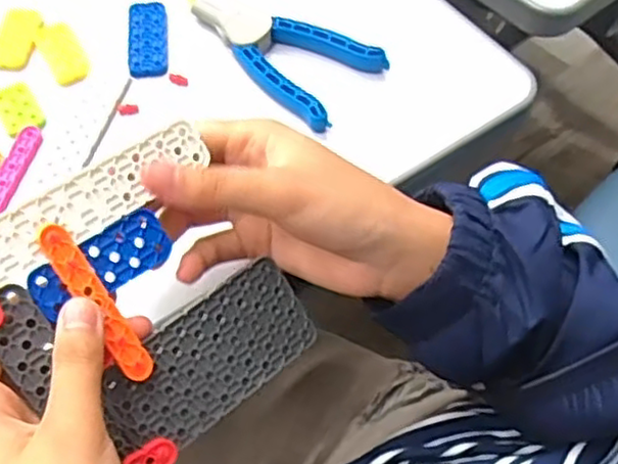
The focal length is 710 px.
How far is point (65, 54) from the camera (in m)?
0.458
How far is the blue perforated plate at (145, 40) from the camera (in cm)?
46.4
